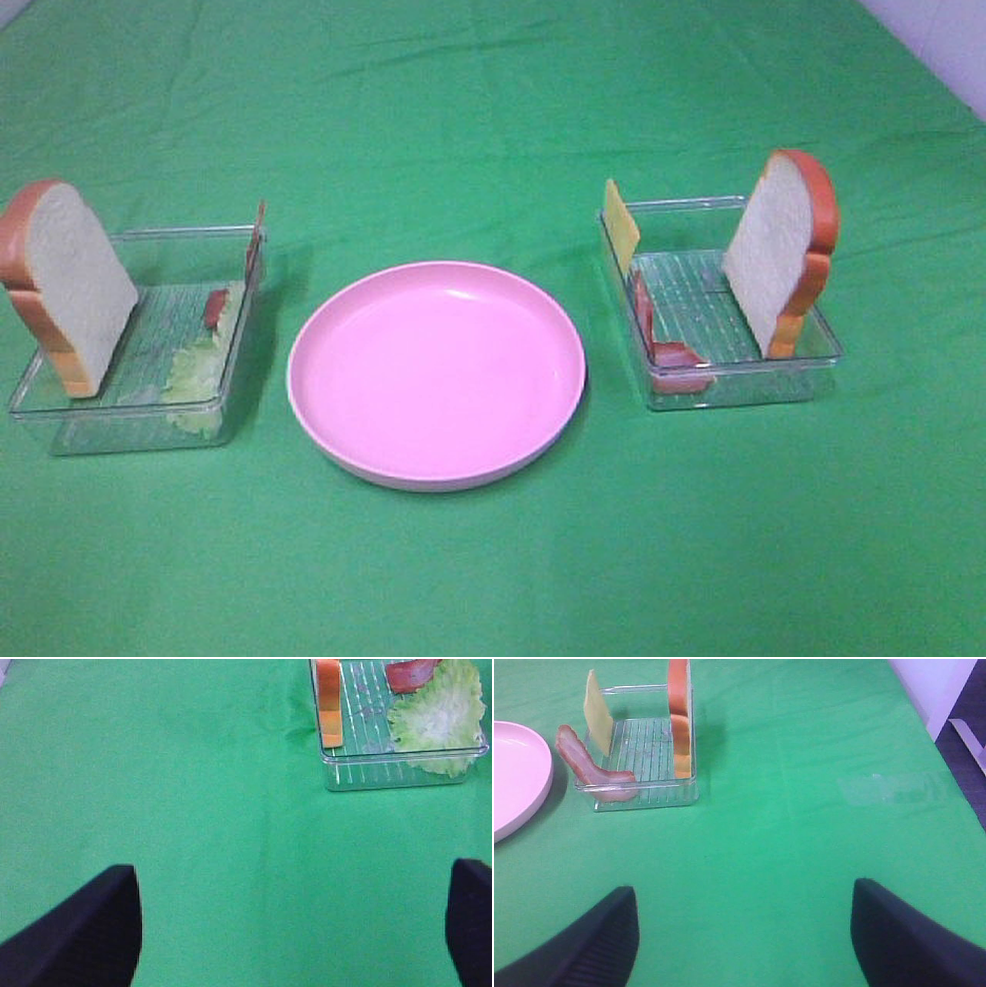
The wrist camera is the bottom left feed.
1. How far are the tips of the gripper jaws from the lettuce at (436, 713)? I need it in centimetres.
39.5 cm.
